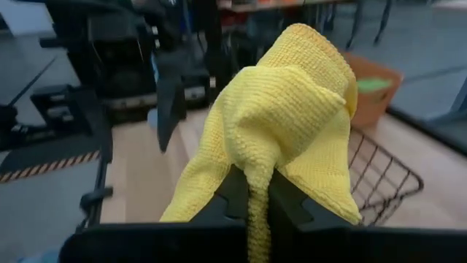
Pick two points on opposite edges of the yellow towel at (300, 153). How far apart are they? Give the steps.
Physical size ~ 7.1 cm
Edge pixels: (210, 112), (349, 176)
Apparent size = sqrt((349 - 210)**2 + (176 - 112)**2) = 153 px
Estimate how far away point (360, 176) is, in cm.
45.4
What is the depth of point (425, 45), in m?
3.116
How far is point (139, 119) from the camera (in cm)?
69.0
